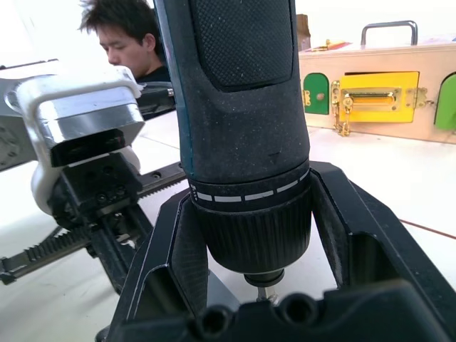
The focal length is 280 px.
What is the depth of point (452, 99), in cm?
31.4
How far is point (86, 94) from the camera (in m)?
0.10
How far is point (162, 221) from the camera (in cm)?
7.3
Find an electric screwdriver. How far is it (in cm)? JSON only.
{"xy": [231, 50], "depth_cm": 6.4}
